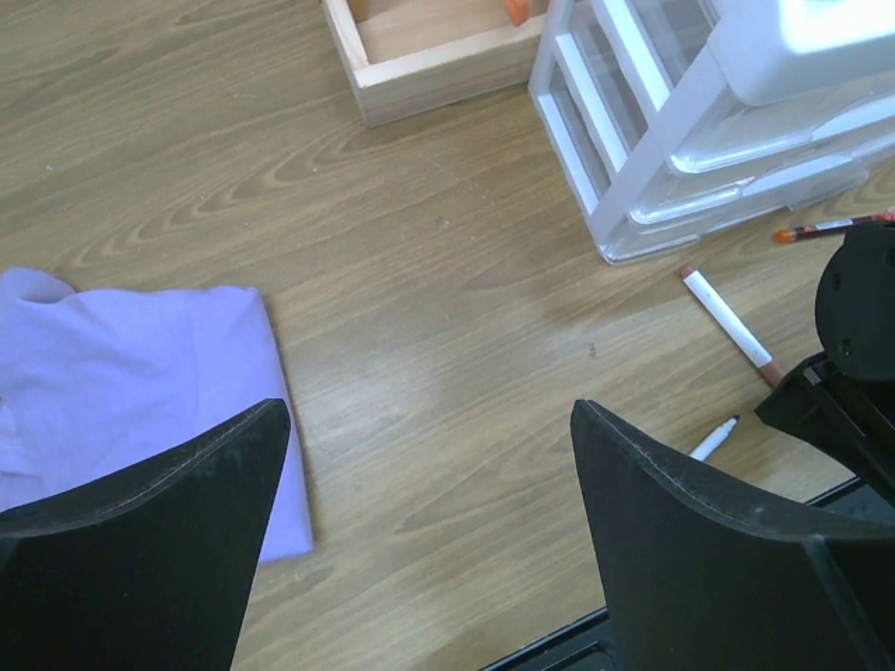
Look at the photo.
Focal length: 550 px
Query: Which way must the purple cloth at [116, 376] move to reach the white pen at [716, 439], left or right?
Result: right
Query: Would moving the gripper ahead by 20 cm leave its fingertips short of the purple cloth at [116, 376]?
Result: nope
